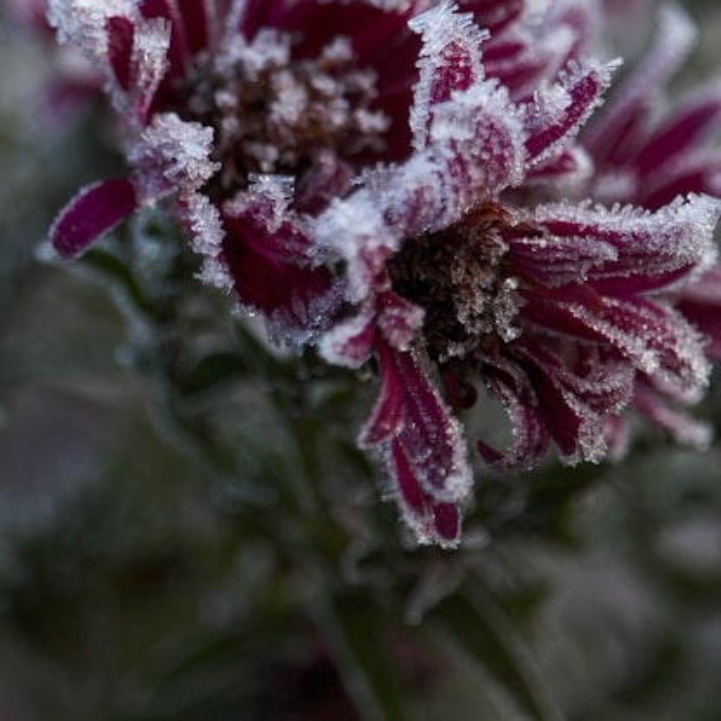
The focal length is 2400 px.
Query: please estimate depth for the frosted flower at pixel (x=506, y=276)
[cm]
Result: 17.2 cm
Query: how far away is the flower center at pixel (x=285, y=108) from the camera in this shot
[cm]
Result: 18.1 cm
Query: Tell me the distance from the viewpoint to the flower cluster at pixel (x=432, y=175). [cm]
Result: 16.2 cm
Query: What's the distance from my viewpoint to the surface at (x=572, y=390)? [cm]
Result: 17.0 cm
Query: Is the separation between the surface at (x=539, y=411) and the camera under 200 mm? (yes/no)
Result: Yes
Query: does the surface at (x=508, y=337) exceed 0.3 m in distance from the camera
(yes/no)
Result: No
